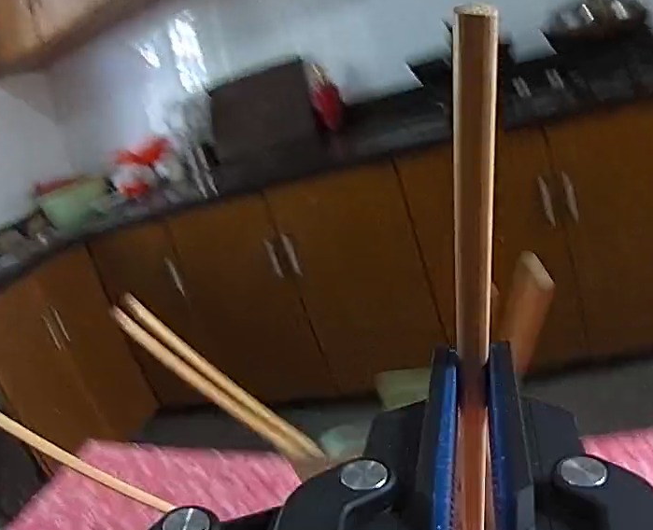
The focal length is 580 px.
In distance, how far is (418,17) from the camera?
178.4 centimetres

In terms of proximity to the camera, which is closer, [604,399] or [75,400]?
[604,399]

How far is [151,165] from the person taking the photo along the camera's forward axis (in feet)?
7.370

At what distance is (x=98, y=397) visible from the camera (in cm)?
184.2

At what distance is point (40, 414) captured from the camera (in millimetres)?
1598

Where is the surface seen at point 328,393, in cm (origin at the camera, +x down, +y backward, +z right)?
(40.1, -179.1, -0.4)

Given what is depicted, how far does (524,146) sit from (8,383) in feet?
5.189

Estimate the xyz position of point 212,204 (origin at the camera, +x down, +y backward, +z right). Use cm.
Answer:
(-16.7, -164.8, -33.4)

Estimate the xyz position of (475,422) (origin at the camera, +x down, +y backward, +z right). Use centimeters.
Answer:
(3.3, -11.5, 3.0)

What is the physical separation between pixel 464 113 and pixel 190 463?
0.598 meters

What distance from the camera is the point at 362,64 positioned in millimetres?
1913

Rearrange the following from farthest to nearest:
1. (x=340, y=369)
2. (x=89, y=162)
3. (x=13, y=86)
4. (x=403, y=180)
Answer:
1. (x=89, y=162)
2. (x=13, y=86)
3. (x=340, y=369)
4. (x=403, y=180)

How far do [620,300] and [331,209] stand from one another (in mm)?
803

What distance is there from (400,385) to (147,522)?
1.120 ft

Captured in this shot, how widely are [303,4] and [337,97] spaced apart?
1.227ft

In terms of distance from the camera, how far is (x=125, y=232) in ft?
5.969

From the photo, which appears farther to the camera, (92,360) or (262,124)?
(262,124)

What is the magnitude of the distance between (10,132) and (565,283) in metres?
2.279

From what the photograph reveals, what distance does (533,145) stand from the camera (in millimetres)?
1277

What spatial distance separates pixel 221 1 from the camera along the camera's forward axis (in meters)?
2.017

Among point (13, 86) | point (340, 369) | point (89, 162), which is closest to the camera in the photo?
point (340, 369)

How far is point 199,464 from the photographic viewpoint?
0.599 m
